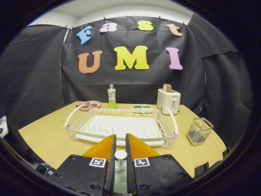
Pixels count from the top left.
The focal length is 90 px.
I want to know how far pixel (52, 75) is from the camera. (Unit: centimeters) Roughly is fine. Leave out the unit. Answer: 70
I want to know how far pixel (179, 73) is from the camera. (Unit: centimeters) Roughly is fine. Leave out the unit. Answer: 82
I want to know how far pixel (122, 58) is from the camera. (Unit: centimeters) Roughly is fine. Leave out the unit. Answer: 84
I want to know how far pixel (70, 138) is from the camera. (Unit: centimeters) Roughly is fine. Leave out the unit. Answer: 26
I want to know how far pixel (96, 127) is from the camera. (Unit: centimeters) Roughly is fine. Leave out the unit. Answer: 39
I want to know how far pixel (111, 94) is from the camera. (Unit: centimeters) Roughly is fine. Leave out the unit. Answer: 64
